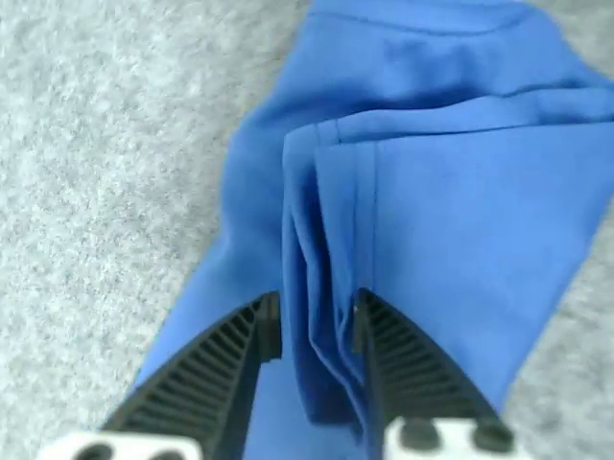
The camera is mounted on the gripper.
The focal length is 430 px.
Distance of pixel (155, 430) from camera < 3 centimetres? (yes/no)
No
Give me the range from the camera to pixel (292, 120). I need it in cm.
13.6 centimetres
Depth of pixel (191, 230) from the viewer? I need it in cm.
17.3 centimetres
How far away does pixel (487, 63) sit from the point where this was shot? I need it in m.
0.129 metres
